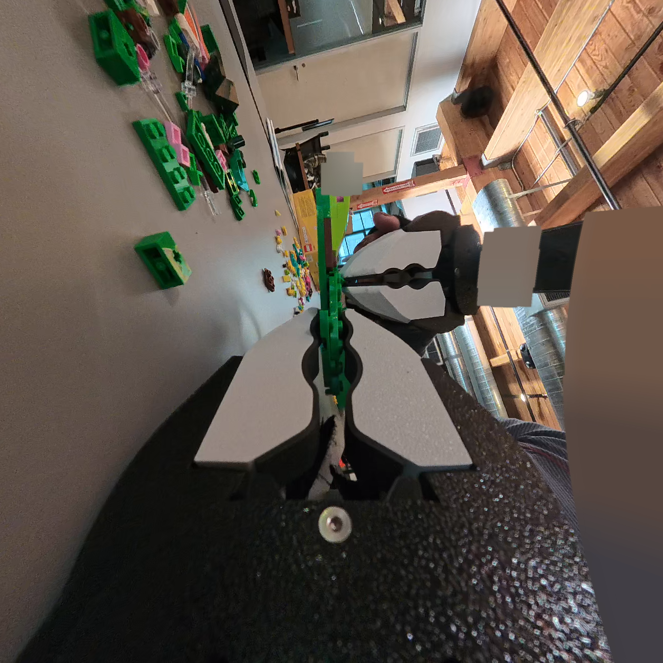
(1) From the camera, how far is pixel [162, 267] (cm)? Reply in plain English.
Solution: The range from the camera to pixel [162, 267] is 9.3cm.
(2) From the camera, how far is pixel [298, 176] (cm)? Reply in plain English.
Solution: The range from the camera to pixel [298, 176] is 271.9cm.
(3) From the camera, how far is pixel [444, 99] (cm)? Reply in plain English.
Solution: The range from the camera to pixel [444, 99] is 408.3cm.
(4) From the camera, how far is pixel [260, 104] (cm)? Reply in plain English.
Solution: The range from the camera to pixel [260, 104] is 54.0cm.
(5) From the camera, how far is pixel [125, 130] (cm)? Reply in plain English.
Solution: The range from the camera to pixel [125, 130] is 9.7cm.
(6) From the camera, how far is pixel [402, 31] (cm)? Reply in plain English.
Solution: The range from the camera to pixel [402, 31] is 318.2cm.
